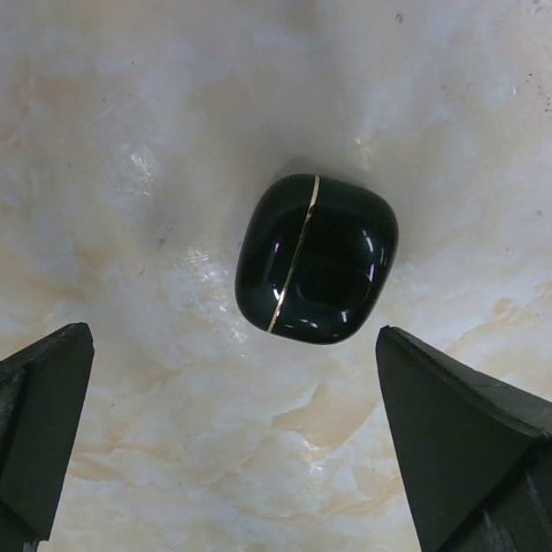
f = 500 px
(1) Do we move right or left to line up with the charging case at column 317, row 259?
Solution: I'd say right.
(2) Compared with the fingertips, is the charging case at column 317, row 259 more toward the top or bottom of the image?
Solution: The charging case at column 317, row 259 is closer to the top edge than the fingertips.
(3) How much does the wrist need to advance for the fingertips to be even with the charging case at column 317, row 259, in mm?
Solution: 15 millimetres forward.
